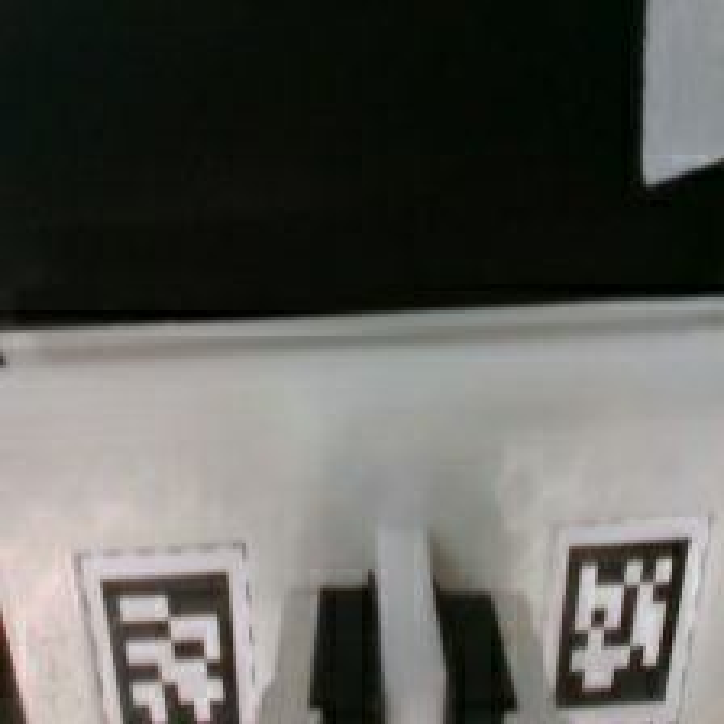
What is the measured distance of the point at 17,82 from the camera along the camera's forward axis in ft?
0.270

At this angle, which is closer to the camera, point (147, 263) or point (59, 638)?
point (147, 263)

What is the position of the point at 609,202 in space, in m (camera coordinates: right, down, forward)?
(0.044, -0.016, 0.093)

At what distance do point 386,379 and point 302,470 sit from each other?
20mm

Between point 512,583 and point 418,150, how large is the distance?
5.7 centimetres

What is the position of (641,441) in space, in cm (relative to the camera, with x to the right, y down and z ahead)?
(5.6, 1.0, 10.5)

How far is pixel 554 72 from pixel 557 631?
0.068m

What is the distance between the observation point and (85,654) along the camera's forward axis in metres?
0.112

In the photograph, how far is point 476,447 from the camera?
10.4 cm

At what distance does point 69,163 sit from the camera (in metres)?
0.086

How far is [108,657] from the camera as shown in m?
0.112

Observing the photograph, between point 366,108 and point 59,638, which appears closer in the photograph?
point 366,108

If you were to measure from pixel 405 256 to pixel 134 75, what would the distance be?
1.91 inches

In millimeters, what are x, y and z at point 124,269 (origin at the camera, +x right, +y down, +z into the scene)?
(-43, -9, 90)

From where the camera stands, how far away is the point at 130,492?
0.341 ft

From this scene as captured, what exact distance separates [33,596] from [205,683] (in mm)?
37

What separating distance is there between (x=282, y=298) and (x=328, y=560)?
35 millimetres

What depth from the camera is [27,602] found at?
109mm

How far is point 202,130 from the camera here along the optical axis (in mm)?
86

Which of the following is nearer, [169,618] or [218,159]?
[218,159]

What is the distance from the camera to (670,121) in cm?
8.6
